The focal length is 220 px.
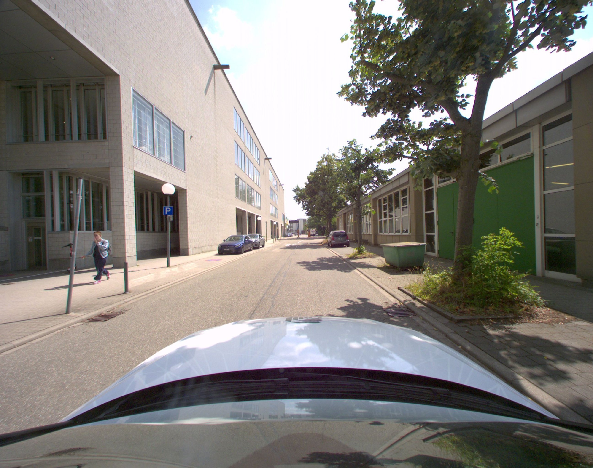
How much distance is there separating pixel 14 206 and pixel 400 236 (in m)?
21.0

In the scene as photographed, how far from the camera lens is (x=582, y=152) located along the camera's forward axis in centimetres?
480

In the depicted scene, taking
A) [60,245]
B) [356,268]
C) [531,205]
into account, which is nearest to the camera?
[531,205]

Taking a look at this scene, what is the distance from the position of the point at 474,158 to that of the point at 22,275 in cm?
1643

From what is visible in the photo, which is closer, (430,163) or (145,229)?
(430,163)

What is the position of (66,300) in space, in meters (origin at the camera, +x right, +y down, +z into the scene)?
(-5.71, 1.64, 5.41)

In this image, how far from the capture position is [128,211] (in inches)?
418

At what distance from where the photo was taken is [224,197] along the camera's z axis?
2336 cm

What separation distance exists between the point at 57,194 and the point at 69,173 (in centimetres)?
109

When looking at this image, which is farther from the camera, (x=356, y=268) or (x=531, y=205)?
(x=356, y=268)

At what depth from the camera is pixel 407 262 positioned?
26.3ft

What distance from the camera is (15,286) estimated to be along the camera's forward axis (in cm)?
721

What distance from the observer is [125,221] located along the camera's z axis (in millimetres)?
10449

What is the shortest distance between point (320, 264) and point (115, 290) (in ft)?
24.6

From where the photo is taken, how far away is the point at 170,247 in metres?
18.2

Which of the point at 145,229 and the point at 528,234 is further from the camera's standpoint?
the point at 145,229

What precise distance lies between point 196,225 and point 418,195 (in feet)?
50.7

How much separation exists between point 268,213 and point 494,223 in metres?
45.2

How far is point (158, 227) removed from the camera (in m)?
17.5

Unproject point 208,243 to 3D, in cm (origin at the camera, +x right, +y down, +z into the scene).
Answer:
(-799, 95, 1932)

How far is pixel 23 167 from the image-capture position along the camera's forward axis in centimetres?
1048

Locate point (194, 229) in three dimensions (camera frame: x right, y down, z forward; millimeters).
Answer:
(-8085, -253, 16943)

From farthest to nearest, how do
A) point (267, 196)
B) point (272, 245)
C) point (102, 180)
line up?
point (267, 196) → point (272, 245) → point (102, 180)
